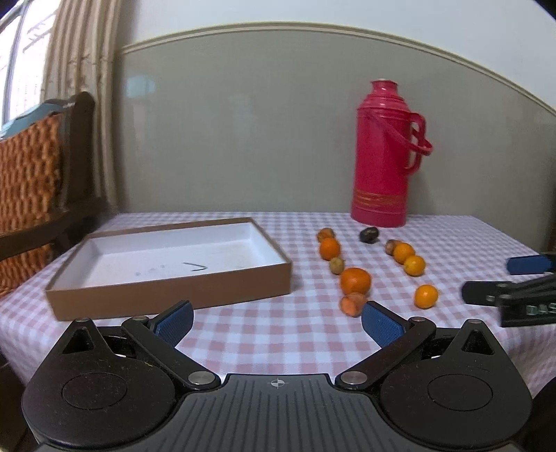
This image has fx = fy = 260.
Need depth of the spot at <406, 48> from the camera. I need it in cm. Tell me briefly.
Depth: 55.0 centimeters.

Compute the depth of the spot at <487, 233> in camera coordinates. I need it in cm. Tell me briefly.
Looks like 55.2 centimeters.

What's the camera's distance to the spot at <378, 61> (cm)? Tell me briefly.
Around 57.5 centimeters.

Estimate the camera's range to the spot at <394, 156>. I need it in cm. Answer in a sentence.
The spot at <394, 156> sits about 53.4 centimeters away.

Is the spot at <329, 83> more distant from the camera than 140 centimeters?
No

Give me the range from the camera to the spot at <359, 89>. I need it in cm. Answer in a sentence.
The spot at <359, 89> sits about 61.0 centimeters away.

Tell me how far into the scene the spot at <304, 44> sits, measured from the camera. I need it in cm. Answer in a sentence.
That's 56.7 centimeters.

